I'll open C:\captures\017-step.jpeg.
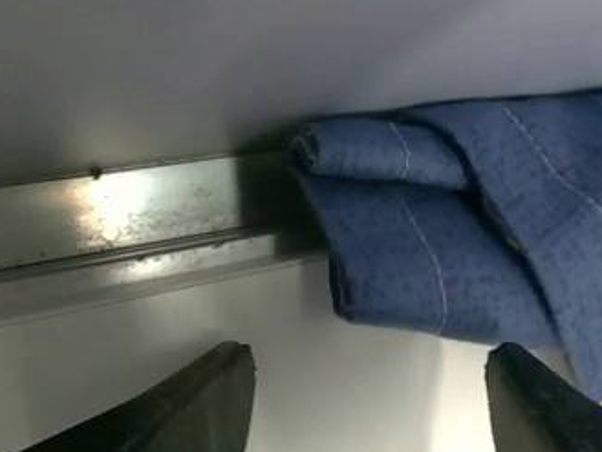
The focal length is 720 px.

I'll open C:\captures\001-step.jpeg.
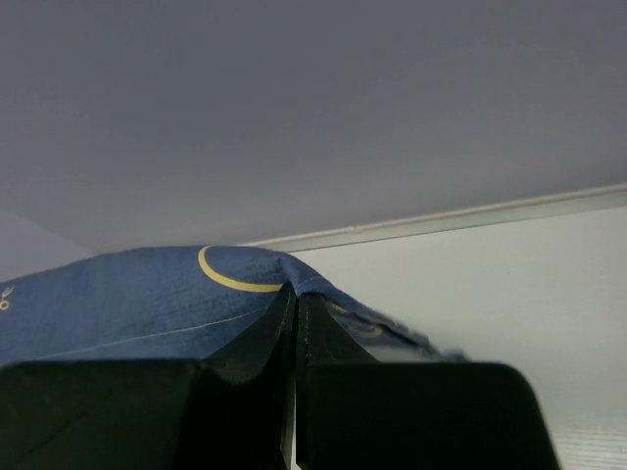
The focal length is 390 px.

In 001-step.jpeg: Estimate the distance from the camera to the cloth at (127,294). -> Around 22.1 cm
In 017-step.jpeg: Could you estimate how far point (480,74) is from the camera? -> Around 14.3 cm
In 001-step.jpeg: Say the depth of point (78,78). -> Around 45.4 cm
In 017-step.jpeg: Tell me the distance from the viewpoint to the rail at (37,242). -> Around 17.1 cm
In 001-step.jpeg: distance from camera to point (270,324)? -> Around 9.7 cm
